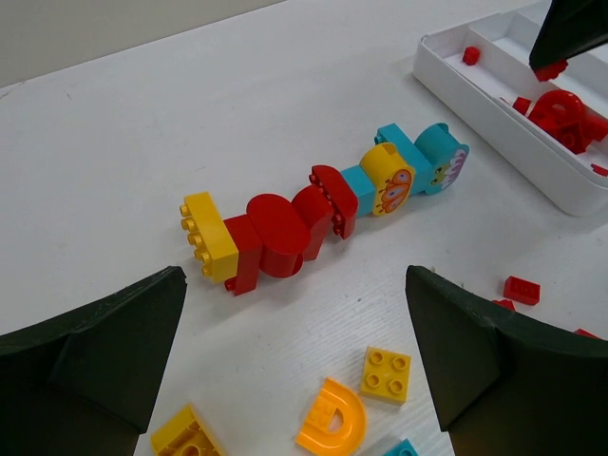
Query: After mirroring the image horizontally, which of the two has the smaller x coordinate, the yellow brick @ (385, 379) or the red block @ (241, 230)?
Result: The yellow brick.
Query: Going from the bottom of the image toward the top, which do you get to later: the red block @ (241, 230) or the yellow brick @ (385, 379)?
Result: The red block.
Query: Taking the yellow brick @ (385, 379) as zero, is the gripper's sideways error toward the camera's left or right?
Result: Left.
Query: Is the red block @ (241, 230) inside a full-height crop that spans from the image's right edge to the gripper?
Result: No.
